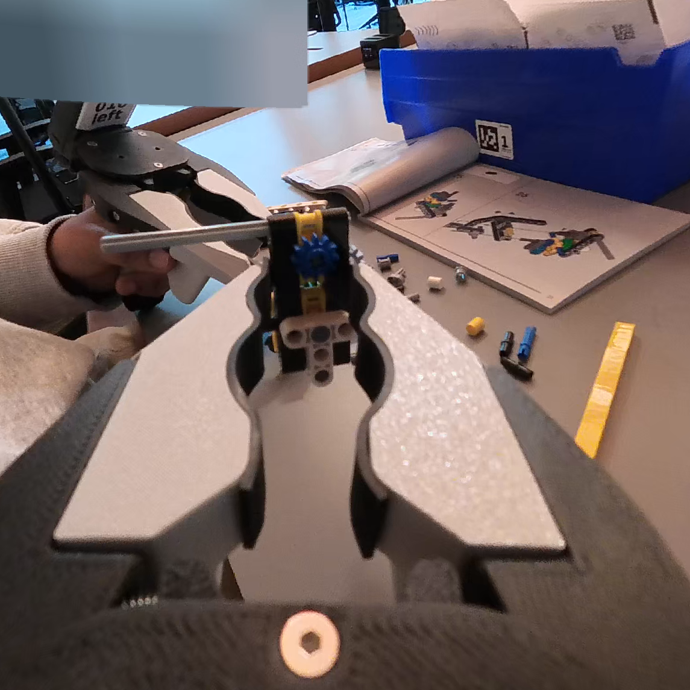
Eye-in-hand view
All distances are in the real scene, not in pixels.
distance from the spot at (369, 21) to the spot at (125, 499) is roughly 5132 millimeters
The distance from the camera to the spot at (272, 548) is 202 millimeters.
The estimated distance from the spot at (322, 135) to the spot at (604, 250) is 436 millimeters.
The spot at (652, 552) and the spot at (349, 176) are 436 millimeters apart.
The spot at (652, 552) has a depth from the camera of 68 millimeters.
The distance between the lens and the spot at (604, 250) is 302 millimeters.
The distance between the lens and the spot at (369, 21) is 4233 millimeters.
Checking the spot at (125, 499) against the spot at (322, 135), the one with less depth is the spot at (125, 499).
